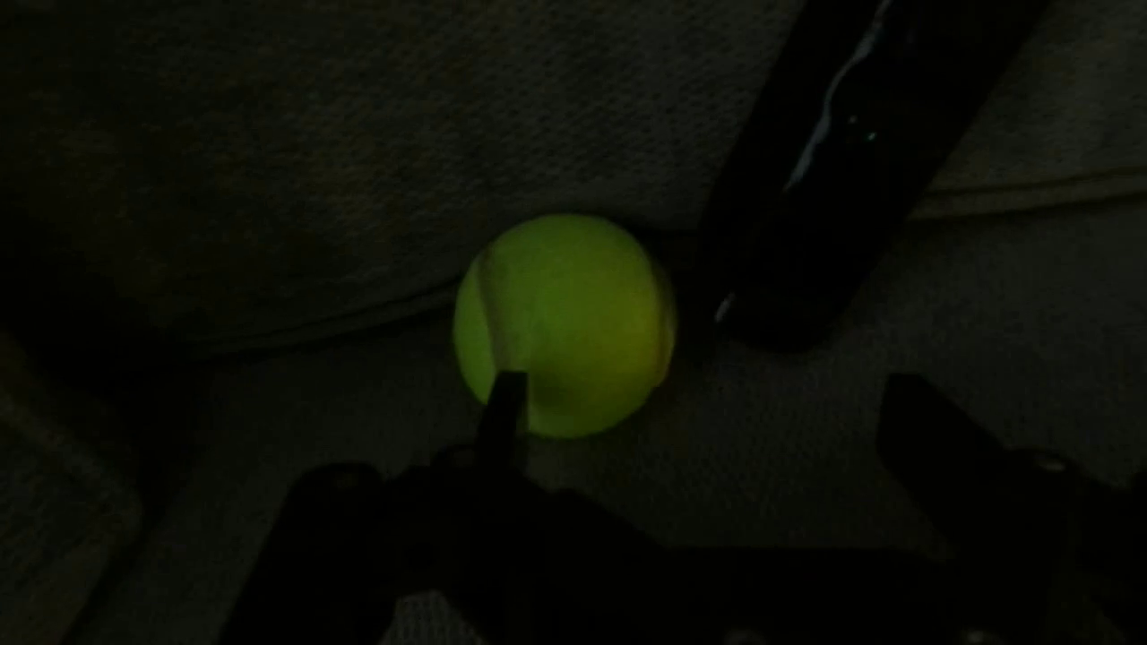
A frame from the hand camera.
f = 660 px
Discarding the one that sits higher in the picture, which of the dark bar or the tennis ball is kept? Answer in JSON. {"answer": "the tennis ball"}
If you kept only the pixel columns with index above width / 2, would the dark bar still be visible? Answer in JSON. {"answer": "yes"}
In a mirror-image copy of the picture, is the dark bar farther left than the tennis ball? Answer in JSON. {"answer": "yes"}
